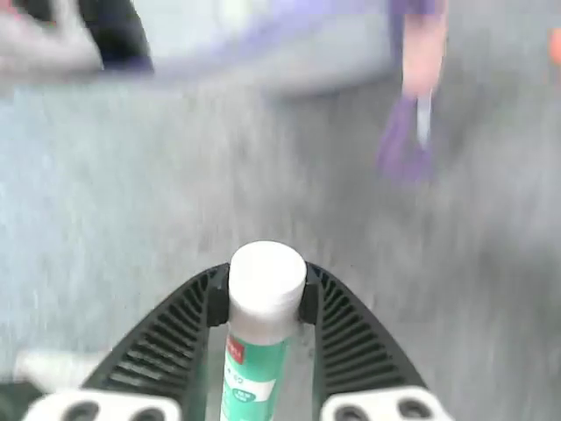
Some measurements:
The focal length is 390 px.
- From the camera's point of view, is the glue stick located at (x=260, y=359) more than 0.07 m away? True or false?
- true
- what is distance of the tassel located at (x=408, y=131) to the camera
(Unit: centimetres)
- 29.5 cm
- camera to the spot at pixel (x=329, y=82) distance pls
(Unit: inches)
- 12.9 in
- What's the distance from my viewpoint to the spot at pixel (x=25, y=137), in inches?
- 16.4 in
